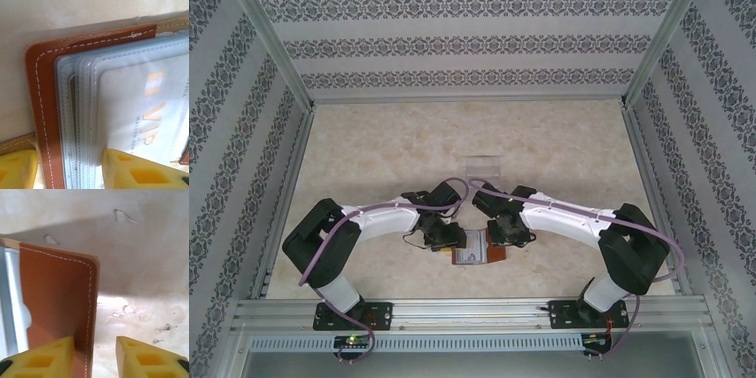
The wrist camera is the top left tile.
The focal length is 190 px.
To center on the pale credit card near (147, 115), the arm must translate right.
